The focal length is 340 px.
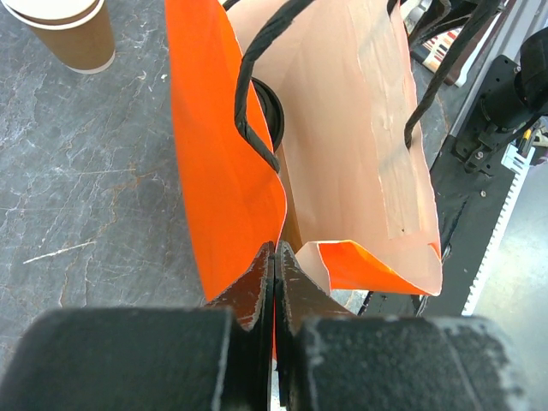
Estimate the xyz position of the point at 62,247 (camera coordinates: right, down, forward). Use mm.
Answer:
(-225, 43, 346)

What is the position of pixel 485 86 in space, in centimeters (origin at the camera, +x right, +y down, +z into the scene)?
(30.6, -17.7, 49.0)

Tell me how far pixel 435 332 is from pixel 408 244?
0.17 metres

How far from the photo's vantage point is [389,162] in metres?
0.21

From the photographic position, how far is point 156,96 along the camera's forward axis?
1.316ft

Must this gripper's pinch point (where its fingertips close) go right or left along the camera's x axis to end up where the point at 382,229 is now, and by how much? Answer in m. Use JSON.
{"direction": "right", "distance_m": 0.069}

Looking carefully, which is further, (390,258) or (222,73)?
(390,258)

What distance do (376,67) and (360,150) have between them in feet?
0.18

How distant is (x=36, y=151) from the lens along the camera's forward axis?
36.1cm

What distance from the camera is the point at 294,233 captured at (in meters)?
0.35

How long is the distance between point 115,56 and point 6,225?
0.23m

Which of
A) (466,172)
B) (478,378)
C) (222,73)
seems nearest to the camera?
(478,378)

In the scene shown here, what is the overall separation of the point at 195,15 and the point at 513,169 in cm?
48.9

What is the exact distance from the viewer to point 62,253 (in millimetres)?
345

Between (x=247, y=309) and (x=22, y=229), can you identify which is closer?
(x=247, y=309)

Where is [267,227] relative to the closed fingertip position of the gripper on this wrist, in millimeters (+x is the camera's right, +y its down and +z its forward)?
(-4, -9, 10)

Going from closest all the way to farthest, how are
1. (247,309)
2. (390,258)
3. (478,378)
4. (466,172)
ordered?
1. (478,378)
2. (247,309)
3. (390,258)
4. (466,172)

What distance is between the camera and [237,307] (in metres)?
0.08

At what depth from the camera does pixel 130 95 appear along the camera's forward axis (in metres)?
0.40

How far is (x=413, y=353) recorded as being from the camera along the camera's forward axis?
1.25 inches

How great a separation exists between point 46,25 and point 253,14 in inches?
7.72

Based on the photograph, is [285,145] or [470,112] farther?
[470,112]

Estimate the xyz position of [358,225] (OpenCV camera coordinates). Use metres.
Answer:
(0.059, 0.014, 0.252)

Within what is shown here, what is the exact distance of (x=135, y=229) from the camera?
14.34 inches

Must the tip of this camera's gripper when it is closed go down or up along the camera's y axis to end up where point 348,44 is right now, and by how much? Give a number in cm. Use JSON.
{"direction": "up", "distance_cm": 13.0}

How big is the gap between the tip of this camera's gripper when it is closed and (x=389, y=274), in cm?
5.4

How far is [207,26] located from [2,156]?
321 mm
